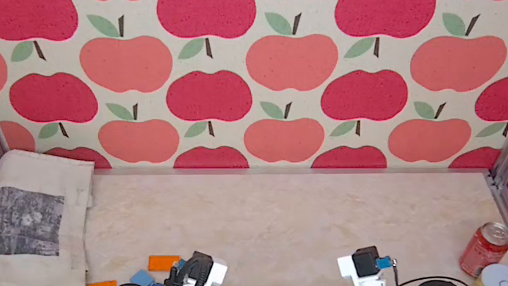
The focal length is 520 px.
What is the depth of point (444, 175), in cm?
124.0
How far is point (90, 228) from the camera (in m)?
1.142
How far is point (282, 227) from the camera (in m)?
1.140
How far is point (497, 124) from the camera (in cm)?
116.8
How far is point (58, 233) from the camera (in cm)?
110.3
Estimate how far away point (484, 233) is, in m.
0.984
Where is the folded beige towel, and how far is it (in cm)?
(27, 248), 102.1 cm
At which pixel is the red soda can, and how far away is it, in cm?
(489, 245), 97.1 cm
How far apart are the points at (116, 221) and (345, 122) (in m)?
0.566
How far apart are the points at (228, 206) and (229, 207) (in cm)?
0.4
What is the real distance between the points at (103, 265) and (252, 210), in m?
0.350
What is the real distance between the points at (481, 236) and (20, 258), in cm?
88.8
